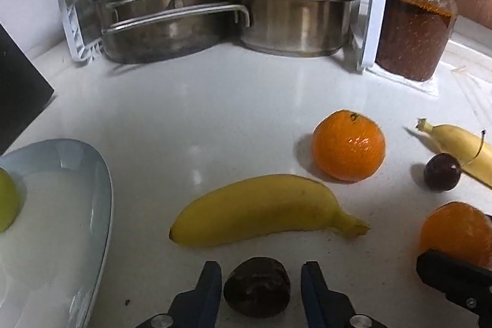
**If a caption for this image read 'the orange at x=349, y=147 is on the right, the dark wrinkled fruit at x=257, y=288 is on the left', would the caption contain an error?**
No

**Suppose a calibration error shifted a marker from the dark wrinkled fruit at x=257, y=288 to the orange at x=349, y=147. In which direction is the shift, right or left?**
Right

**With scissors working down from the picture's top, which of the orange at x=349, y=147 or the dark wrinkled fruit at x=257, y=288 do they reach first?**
The orange

